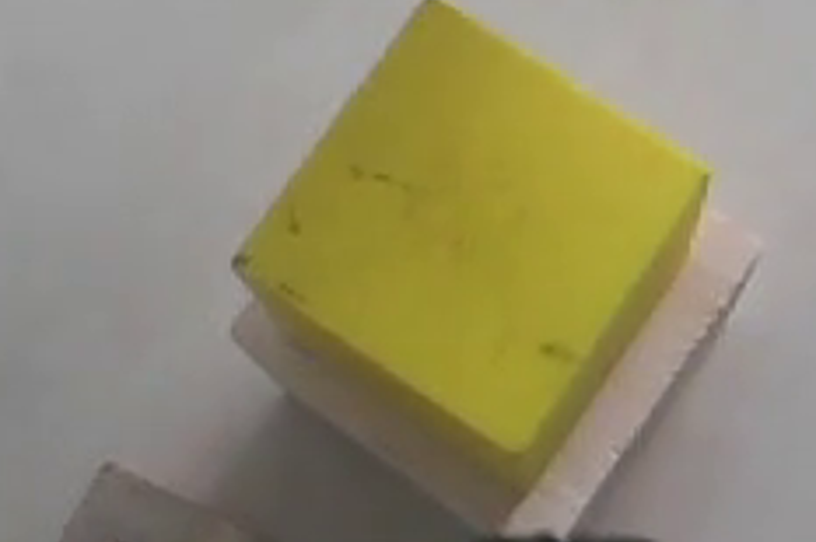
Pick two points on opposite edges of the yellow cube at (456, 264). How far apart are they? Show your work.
True size ≈ 6.1 cm
Endpoints: (376, 384), (577, 85)
Size in pixels = √((577 - 376)² + (384 - 85)²) = 360 px
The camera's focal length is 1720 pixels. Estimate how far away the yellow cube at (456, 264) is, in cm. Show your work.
Depth = focal length × true size / size in pixels = 1720 × 6.1 / 360 = 29.1 cm
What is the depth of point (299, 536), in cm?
41.4
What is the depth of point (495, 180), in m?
0.291
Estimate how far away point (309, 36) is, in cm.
44.7
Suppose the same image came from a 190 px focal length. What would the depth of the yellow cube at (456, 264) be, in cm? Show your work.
Depth = focal length × true size / size in pixels = 190 × 6.1 / 360 = 3.2 cm
